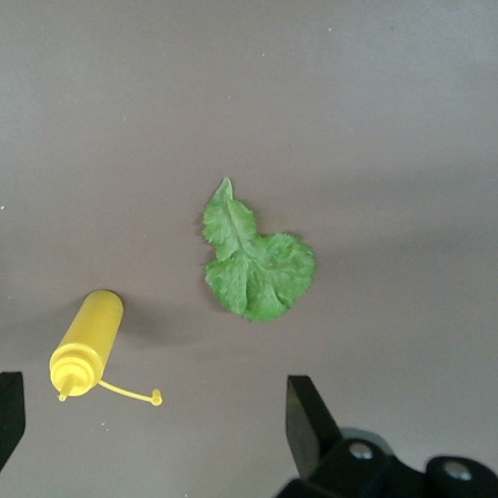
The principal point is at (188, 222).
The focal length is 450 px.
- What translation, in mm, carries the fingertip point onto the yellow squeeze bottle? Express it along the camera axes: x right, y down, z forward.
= (-83, 58, 217)
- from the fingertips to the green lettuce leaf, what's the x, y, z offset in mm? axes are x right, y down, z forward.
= (91, -2, 344)
